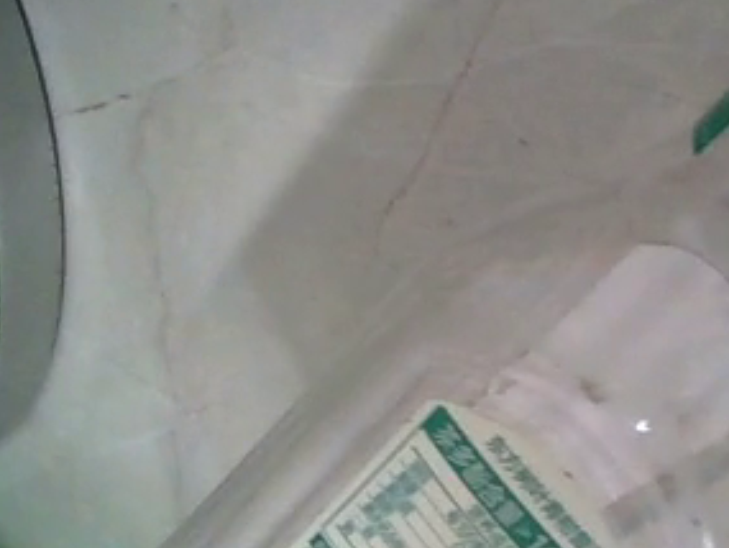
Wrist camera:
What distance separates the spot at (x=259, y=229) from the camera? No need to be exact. The spot at (x=259, y=229) sits about 199 millimetres away.
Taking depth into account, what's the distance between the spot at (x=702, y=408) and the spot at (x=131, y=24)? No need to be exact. 143 millimetres
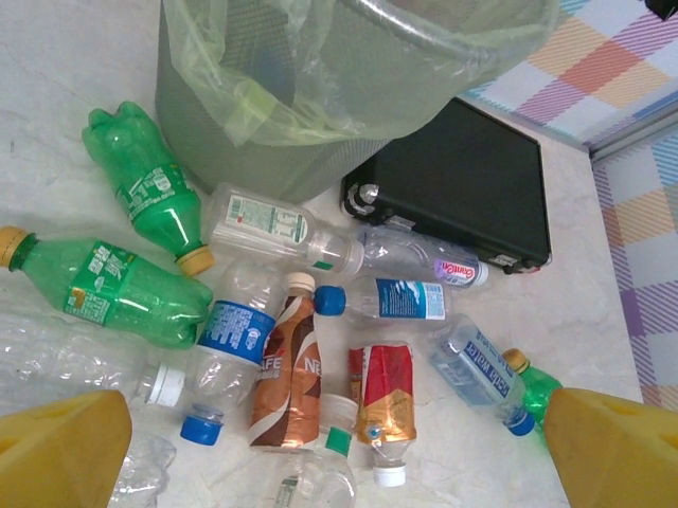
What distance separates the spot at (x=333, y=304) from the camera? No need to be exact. The spot at (x=333, y=304) sits about 410 millimetres away.
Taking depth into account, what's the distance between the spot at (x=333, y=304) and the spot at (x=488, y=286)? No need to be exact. 274 millimetres
